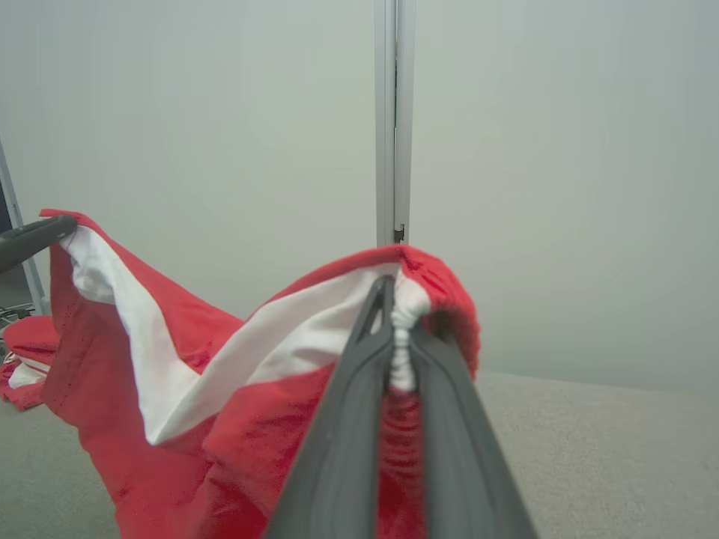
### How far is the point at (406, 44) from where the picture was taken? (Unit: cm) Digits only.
62.9

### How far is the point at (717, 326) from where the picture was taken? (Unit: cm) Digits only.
59.4

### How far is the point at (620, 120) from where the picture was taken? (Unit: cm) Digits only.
55.2

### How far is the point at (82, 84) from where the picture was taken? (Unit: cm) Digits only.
85.4

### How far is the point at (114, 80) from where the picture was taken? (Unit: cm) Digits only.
82.6

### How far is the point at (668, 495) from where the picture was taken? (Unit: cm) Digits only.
29.2

